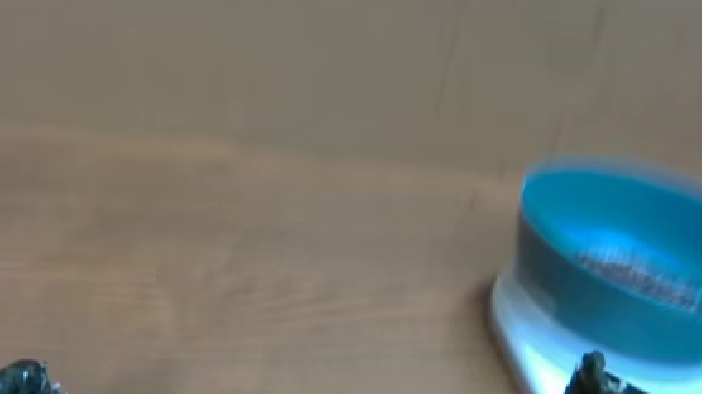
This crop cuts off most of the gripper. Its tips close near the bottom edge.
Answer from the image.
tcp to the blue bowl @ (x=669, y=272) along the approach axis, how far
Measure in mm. 257 mm
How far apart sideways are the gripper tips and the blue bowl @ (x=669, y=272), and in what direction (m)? right 0.258 m
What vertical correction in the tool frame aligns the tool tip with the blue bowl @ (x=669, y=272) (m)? down 0.145 m
